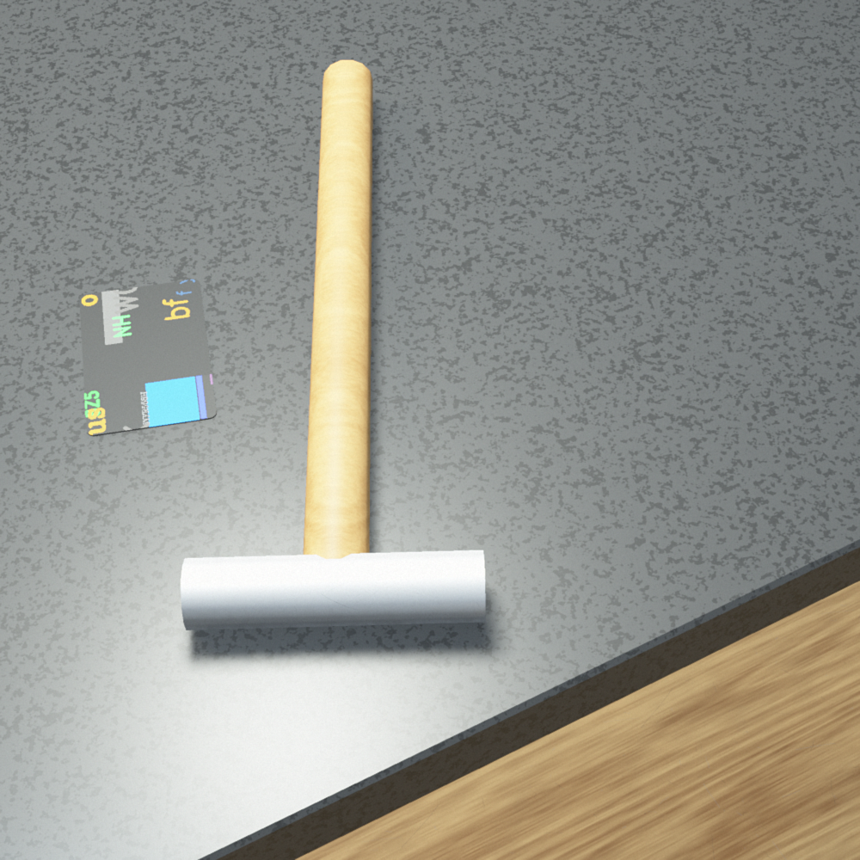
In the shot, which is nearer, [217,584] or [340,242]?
[217,584]

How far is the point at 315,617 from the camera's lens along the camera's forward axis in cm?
58.3

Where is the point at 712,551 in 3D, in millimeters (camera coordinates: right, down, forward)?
(109, 47, 618)

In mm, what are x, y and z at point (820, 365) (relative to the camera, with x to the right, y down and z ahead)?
(166, -28, 682)

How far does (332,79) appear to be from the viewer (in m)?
0.785

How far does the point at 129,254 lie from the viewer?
73.8 centimetres

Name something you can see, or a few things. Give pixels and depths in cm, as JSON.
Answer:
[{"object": "card", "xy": [145, 358], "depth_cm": 69.2}]

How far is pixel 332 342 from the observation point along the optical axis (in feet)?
2.170

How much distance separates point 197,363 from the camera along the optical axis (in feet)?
2.262

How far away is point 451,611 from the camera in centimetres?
58.2

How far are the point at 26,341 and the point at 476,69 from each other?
0.279m

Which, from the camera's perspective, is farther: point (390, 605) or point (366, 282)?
point (366, 282)

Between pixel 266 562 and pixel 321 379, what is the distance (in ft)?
0.312

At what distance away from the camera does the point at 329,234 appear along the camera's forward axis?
70.8 centimetres

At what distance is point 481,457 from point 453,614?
9.0cm

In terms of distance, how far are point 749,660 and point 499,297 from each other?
41.02 inches

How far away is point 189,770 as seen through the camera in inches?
22.02

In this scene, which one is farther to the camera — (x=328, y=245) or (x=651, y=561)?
(x=328, y=245)
